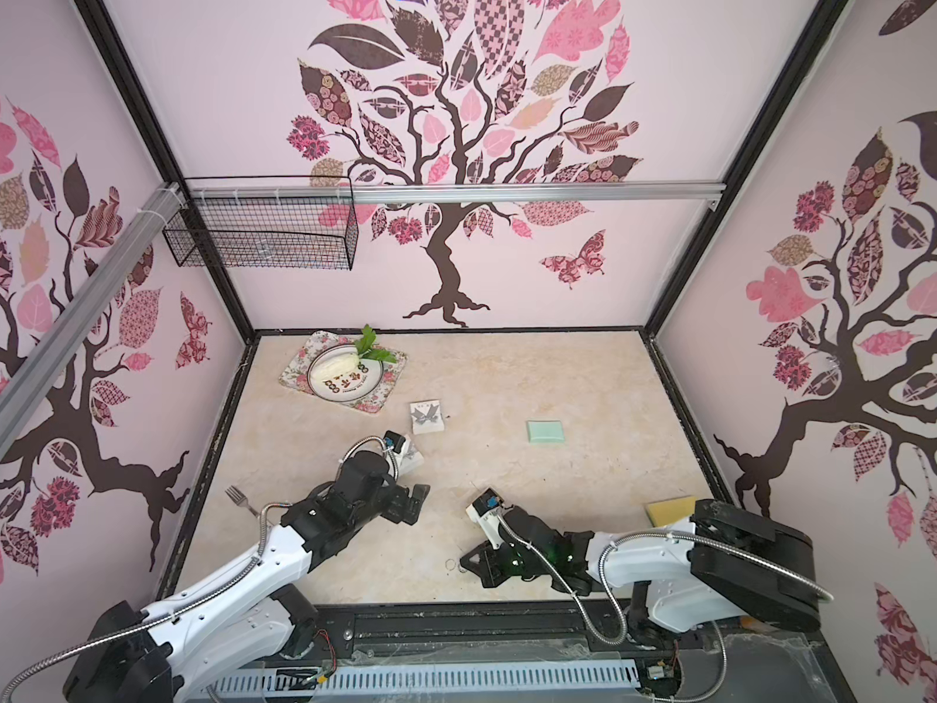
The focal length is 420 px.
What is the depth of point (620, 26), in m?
0.73
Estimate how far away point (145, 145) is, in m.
0.83
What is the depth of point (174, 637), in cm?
42.1
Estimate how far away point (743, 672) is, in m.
0.72
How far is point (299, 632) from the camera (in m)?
0.65
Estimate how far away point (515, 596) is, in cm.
79.4
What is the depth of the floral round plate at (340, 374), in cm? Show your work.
Opposite edges: (320, 395), (360, 354)
Real size ≈ 14.7 cm
Size in the image = sqrt((360 - 320)^2 + (395 - 354)^2) = 57 px
Depth = focal length * real size / size in the image = 420 * 14.7 / 57 = 108.3 cm
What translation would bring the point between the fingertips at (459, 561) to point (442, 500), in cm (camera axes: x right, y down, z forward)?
-3.1, -8.9, 9.6
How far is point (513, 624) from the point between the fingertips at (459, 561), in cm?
14.1
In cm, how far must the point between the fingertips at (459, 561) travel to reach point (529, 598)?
14.3
